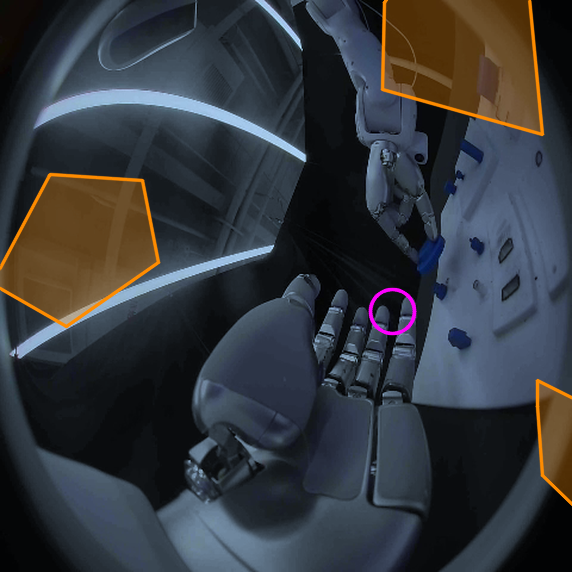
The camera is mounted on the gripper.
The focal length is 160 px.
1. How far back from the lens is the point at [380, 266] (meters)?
1.05
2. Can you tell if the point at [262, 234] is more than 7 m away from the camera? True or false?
false
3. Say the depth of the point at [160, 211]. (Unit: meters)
1.47
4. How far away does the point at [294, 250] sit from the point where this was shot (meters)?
1.36
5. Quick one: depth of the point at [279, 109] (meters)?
1.93
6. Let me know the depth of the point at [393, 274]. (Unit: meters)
1.01
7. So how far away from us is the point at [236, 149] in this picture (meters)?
1.92
